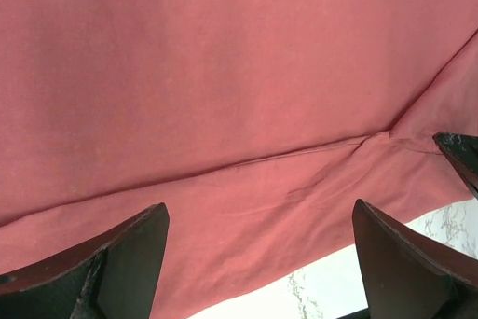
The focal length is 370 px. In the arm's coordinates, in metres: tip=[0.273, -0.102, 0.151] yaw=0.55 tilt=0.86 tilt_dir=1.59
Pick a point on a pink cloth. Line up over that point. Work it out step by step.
Pink cloth: at (255, 85)
Spot straight below the gripper: (163, 162)
Error right in the picture ~ 0.077 m
Error up in the picture ~ 0.057 m
Picture right, in the arm's axes = (cos(yaw), sin(yaw)) = (cos(0.55), sin(0.55)) = (0.853, 0.523)
Picture up, in the arm's axes = (-sin(yaw), cos(yaw)) = (-0.523, 0.853)
Move = error right * picture right + error up * picture up = 0.077 * (0.853, 0.523) + 0.057 * (-0.523, 0.853) = (0.036, 0.089) m
Target = tip + move = (0.273, -0.102) + (0.036, 0.089) = (0.309, -0.013) m
Distance to move = sqrt(0.036**2 + 0.089**2) = 0.096 m
Already lined up (within 0.02 m)? 0.096 >= 0.02, so no
